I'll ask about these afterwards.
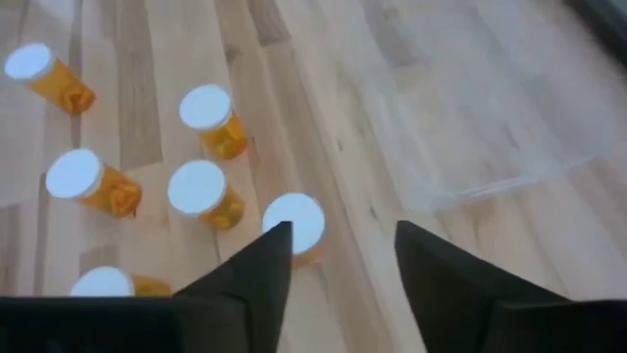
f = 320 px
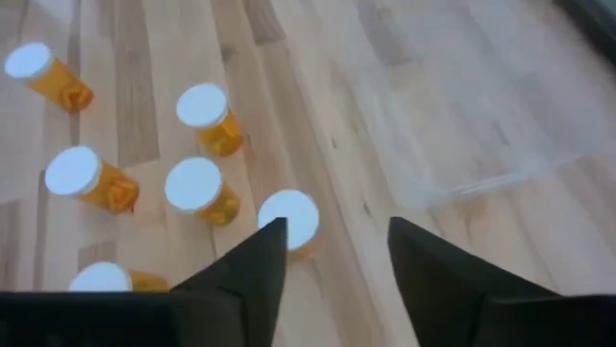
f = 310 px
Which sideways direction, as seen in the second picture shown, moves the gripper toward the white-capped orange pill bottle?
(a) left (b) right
(a) left
